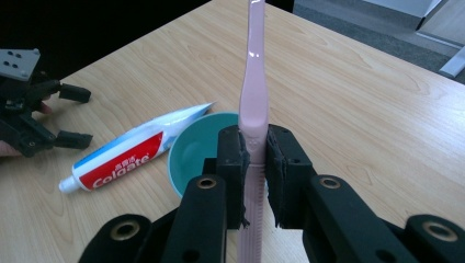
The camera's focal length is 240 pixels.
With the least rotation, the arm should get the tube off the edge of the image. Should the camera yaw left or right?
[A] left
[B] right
B

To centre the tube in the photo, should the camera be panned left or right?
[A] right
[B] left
B

